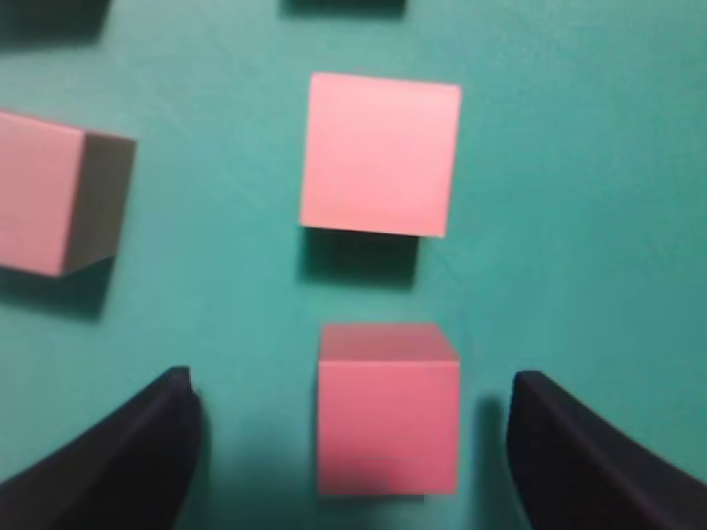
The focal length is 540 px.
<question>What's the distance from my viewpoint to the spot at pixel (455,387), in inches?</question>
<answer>About 4.4 in from the camera.</answer>
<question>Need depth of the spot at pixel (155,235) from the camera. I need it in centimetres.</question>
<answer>Maybe 13.8 cm.</answer>
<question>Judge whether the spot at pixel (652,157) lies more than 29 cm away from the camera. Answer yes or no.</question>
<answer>no</answer>
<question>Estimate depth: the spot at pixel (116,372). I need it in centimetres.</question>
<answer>14.2 cm, roughly.</answer>
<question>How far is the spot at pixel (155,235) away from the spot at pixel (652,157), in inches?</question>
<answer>5.2 in or so.</answer>
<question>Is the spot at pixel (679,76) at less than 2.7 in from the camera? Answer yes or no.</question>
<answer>no</answer>
